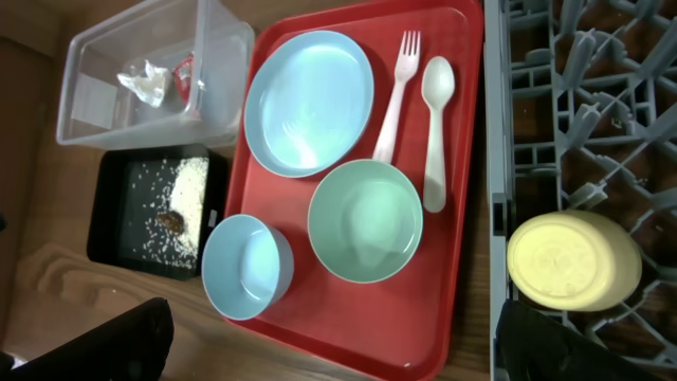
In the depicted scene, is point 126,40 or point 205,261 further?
point 126,40

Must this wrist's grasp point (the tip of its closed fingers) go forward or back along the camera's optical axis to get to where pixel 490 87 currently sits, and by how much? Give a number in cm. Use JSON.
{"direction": "forward", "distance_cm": 14.8}

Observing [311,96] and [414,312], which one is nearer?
[414,312]

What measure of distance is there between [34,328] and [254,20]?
735 mm

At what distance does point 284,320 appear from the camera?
41.1cm

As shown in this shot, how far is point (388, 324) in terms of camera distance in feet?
1.159

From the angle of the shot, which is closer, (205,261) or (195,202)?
(205,261)

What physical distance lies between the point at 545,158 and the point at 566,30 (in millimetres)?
113

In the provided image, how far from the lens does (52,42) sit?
815 mm

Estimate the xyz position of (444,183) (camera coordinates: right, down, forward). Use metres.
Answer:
(0.108, -0.006, 0.339)

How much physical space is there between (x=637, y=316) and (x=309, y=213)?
27.6cm

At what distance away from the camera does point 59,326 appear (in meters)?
0.638

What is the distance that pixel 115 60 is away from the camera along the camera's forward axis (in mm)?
606

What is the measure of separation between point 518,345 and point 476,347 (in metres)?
0.268

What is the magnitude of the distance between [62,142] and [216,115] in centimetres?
28.5

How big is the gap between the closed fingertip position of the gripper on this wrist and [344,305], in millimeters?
299

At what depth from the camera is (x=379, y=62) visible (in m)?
0.401

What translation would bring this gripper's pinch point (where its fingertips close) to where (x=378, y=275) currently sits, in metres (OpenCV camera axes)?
(0.041, 0.048, 0.235)

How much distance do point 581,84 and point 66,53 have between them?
100.2 centimetres

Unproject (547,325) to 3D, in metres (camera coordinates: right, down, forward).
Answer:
(0.047, 0.030, 0.076)

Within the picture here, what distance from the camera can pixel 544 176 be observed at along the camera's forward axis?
0.297 m

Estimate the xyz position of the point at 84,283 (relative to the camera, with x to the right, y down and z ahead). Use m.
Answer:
(-0.459, 0.172, 0.621)

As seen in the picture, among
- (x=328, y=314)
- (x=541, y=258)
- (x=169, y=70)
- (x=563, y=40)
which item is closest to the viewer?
(x=541, y=258)

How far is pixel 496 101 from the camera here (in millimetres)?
240

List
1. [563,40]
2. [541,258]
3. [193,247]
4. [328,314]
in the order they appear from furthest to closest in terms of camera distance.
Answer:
[193,247], [328,314], [563,40], [541,258]

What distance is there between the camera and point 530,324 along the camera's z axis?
81 mm

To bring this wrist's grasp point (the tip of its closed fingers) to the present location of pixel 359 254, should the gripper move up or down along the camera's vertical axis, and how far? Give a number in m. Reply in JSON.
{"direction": "down", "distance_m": 0.036}
